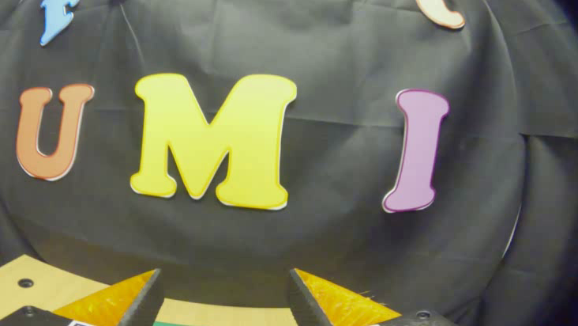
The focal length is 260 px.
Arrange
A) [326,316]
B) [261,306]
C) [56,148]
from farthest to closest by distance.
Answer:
[261,306] → [56,148] → [326,316]

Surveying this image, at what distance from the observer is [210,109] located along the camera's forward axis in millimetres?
498

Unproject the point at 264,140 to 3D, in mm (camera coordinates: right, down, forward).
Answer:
(-48, -52, 509)

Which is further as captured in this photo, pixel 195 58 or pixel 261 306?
pixel 261 306

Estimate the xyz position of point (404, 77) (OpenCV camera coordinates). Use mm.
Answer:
(305, -234, 559)

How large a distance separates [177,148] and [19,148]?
0.521m

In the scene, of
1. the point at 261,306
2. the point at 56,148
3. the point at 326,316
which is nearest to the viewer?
the point at 326,316

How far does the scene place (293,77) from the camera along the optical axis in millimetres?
525

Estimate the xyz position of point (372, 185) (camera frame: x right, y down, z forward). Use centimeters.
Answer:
(18.6, 5.4, 53.5)

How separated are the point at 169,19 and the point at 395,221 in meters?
0.788

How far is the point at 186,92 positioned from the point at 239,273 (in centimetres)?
47.8

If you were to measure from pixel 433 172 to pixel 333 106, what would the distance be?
0.309 m

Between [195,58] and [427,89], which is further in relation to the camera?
[427,89]

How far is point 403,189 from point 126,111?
66.5 centimetres

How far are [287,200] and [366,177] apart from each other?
182mm

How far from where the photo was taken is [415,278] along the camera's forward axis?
0.583 metres

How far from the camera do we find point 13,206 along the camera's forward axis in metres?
0.390

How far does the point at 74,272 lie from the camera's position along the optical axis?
468 mm

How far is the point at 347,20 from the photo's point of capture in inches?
22.23

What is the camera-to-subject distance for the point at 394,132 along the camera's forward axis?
53.8cm

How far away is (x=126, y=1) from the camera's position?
46.9 centimetres

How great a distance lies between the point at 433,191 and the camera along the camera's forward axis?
55.7 cm

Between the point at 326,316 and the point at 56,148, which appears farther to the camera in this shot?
the point at 56,148
